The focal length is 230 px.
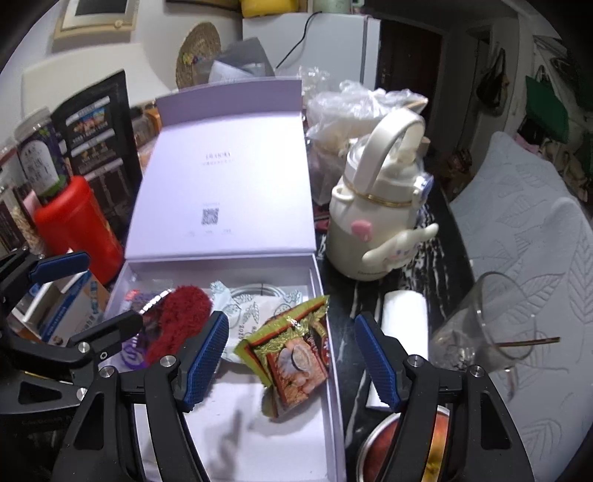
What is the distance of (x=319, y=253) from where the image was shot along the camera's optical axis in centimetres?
30.3

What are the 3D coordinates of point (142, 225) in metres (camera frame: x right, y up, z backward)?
(-0.181, 0.034, -0.232)

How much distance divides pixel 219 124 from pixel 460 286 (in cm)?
42.6

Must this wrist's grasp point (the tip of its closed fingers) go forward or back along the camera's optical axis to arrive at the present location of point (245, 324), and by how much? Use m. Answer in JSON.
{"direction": "forward", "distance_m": 0.057}

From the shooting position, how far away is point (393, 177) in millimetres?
174

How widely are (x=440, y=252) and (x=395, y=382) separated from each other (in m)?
0.324

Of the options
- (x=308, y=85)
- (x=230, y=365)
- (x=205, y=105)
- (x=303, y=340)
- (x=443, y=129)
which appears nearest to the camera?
(x=303, y=340)

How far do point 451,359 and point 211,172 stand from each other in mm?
324

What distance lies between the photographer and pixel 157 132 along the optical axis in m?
0.385

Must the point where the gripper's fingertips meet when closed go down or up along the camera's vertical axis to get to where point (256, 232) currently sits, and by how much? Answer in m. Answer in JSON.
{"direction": "up", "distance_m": 0.058}

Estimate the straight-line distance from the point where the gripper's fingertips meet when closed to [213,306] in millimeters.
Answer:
102

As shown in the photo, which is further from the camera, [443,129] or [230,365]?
[443,129]

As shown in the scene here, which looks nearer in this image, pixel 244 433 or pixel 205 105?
pixel 244 433

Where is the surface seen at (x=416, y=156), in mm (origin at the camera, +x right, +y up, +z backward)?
(118, 92, -179)

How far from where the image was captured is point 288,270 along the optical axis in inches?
9.68

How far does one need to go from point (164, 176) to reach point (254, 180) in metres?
0.125

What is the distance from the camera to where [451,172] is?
168.8cm

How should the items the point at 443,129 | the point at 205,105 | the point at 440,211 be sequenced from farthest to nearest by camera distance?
the point at 443,129
the point at 440,211
the point at 205,105

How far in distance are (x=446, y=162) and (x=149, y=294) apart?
2.580 metres

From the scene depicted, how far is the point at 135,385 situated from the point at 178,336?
0.118 m

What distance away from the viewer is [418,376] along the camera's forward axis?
0.064m

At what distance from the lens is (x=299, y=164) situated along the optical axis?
0.857ft

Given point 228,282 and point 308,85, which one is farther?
point 308,85

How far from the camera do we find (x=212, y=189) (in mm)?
247

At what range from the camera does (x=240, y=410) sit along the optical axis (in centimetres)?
17.1

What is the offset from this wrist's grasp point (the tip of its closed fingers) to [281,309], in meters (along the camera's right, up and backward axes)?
(-0.010, -0.014, -0.070)

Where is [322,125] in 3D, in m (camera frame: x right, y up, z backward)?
(0.041, 0.169, -0.266)
